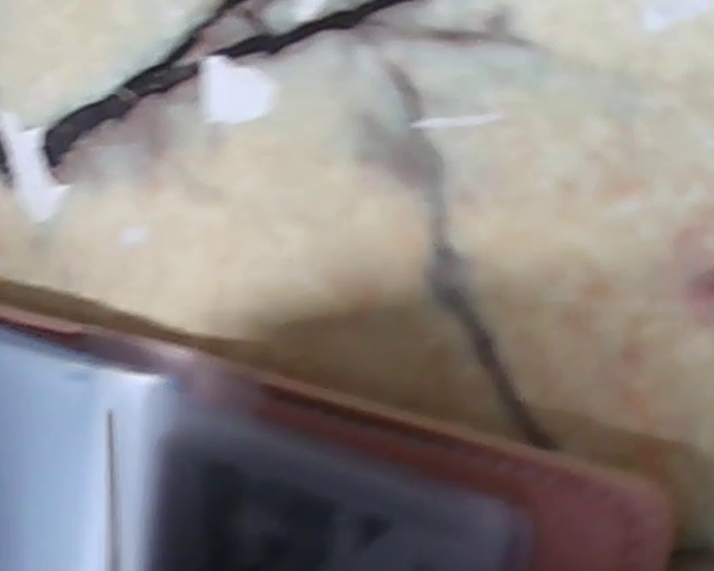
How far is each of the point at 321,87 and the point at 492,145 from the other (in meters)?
0.028

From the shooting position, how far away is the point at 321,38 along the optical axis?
124mm

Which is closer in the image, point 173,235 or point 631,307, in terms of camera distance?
point 631,307

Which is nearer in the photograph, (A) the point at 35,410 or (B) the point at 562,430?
(B) the point at 562,430

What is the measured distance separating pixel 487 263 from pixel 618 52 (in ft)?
0.098

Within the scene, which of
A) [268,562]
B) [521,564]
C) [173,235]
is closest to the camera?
[521,564]

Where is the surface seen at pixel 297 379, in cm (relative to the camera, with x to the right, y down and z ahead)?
(-0.8, 1.3, 12.6)

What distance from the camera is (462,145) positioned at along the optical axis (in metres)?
0.110

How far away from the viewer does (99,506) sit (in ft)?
0.455

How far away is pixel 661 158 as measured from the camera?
0.094 metres

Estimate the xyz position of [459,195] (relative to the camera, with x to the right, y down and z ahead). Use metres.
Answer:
(0.013, -0.011, 0.110)

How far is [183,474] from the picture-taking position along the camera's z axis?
0.126m

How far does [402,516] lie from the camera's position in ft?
0.337

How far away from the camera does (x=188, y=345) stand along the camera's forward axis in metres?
0.140

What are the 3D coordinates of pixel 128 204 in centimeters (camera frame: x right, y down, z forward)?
(-3.8, -1.4, 15.0)

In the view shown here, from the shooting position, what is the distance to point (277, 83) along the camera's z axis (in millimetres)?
129

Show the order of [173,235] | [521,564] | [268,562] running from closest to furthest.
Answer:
1. [521,564]
2. [268,562]
3. [173,235]

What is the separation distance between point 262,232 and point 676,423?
0.066m

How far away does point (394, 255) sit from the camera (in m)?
0.117

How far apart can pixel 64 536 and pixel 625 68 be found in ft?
0.378

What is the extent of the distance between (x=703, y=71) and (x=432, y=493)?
56 millimetres

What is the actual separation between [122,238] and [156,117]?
2.2 centimetres
